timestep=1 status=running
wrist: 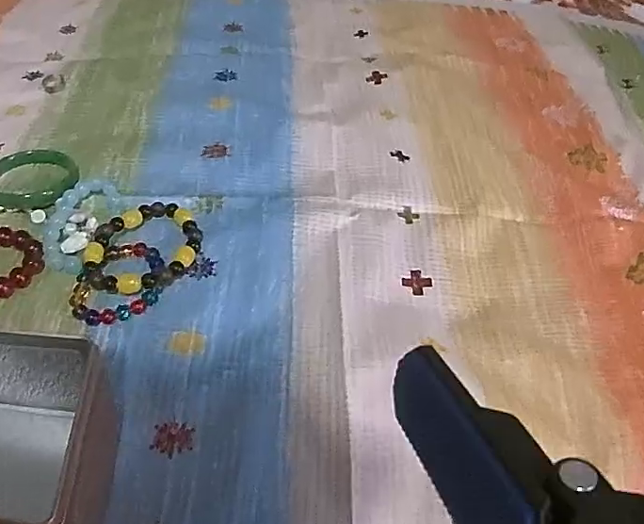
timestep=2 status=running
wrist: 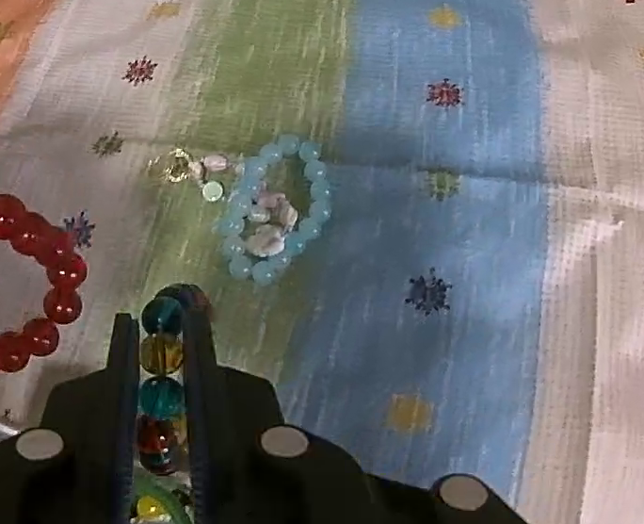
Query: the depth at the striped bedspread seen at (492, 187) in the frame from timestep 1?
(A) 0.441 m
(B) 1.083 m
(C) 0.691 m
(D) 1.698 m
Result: (A)
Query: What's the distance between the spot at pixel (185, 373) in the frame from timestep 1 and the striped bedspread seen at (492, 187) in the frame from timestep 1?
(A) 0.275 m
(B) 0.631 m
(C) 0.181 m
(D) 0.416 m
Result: (A)
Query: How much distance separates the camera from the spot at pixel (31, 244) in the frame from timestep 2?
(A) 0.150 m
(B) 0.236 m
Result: (A)
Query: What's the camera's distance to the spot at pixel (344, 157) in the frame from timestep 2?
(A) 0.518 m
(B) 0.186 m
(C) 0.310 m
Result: (C)
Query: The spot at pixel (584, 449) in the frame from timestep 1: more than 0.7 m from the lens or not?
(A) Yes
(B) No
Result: (B)
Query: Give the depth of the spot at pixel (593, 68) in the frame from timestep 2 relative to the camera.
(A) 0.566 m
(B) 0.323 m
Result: (B)
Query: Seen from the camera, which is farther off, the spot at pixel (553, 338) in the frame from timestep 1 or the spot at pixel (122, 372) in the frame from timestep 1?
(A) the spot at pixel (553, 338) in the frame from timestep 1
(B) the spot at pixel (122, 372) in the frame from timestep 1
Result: (A)
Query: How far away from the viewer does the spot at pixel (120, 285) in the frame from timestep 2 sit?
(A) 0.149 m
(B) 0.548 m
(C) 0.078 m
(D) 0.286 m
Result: (D)
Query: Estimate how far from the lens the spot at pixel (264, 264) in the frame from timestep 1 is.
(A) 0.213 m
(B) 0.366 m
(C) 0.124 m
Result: (B)
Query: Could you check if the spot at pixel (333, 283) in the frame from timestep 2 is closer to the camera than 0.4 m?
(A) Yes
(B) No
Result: (A)
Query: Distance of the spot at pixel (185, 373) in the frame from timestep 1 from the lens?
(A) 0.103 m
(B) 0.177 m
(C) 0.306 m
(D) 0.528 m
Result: (C)
